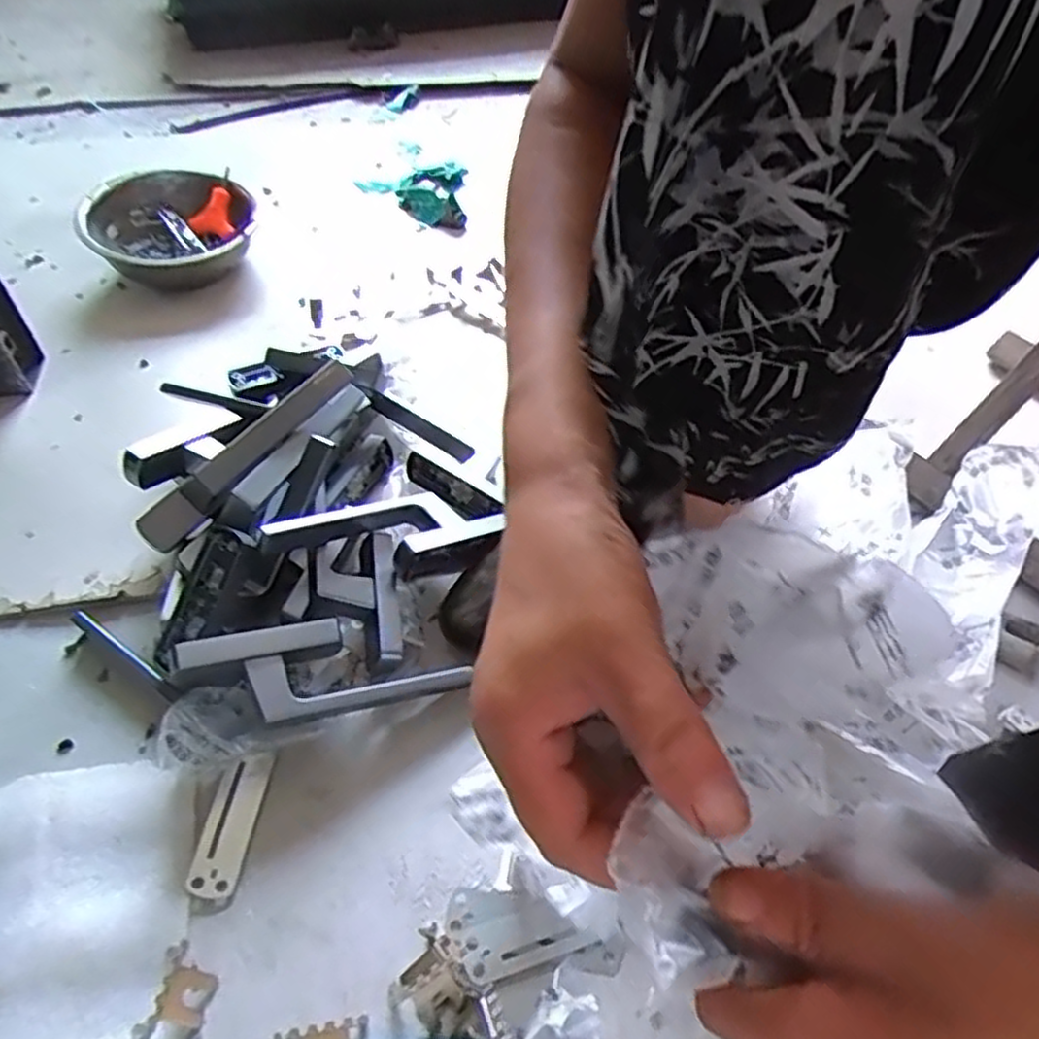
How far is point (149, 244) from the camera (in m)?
0.768
